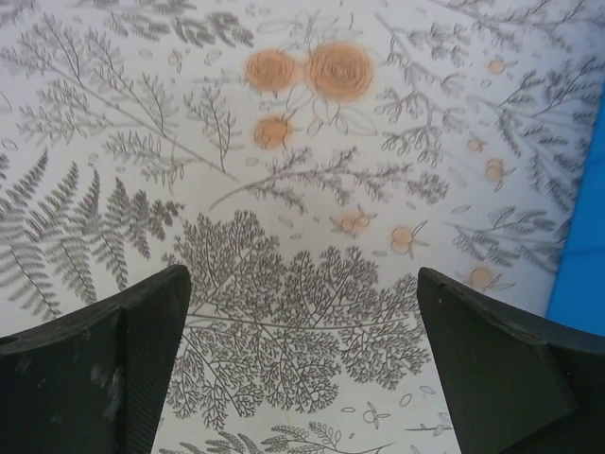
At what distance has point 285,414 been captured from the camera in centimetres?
18.2

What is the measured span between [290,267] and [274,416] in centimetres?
7.4

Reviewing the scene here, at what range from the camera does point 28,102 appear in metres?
0.21

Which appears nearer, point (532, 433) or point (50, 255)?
point (532, 433)

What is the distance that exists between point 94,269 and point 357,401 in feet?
0.50

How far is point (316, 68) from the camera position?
219 mm

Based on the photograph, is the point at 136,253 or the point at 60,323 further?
the point at 136,253

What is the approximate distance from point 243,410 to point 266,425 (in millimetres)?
13

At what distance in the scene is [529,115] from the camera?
0.22 meters

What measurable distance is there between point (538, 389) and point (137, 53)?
0.798 feet

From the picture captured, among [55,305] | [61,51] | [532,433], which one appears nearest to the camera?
[532,433]

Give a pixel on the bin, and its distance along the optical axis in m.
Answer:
(584, 218), 0.194 m

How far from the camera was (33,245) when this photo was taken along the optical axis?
0.19 metres

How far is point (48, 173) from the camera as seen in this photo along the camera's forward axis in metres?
0.20

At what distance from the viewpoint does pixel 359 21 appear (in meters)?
0.23

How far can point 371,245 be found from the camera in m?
0.20

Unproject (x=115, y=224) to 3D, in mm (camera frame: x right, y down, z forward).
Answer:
(-97, -2, 196)

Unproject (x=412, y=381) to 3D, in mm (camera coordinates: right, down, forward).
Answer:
(58, 78, 187)
